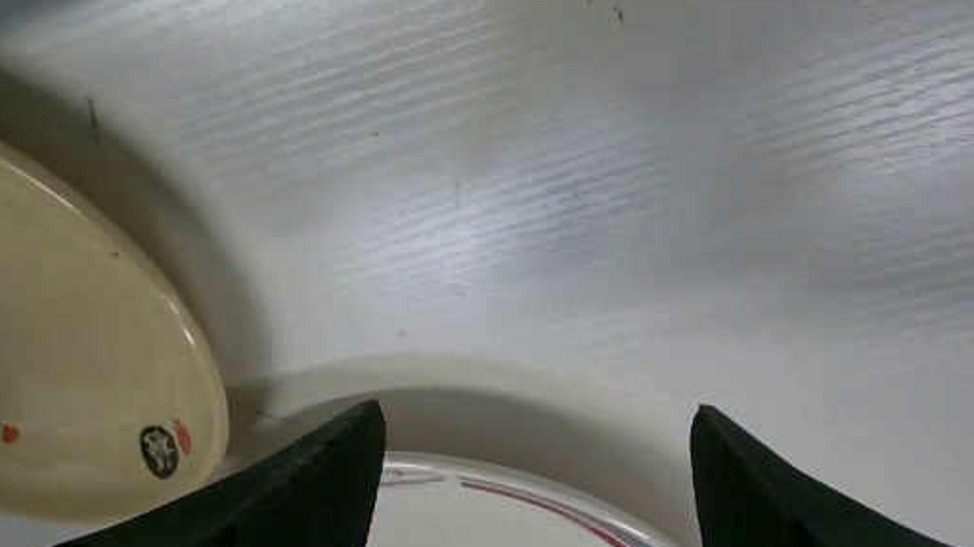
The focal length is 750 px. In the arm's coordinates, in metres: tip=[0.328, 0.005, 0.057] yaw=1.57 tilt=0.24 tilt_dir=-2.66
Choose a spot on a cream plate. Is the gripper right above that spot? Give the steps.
Cream plate: pixel (81, 410)
Going straight down, the gripper lands at: (563, 286)
Offset right in the image ~ -0.149 m
Offset up in the image ~ -0.054 m
Image right, in the arm's axes = (cos(yaw), sin(yaw)) = (cos(1.57), sin(1.57)) = (0.001, 1.000)
Image up, in the arm's axes = (-sin(yaw), cos(yaw)) = (-1.000, 0.001)
Move = offset right * image right + offset up * image up = -0.149 * (0.001, 1.000) + (-0.054) * (-1.000, 0.001) = (0.054, -0.149) m
Goal = tip + move = (0.328, 0.005) + (0.054, -0.149) = (0.382, -0.144) m
Distance to move = sqrt(0.054**2 + (-0.149)**2) = 0.158 m
Lined up (within 0.02 m)? 0.158 >= 0.02, so no
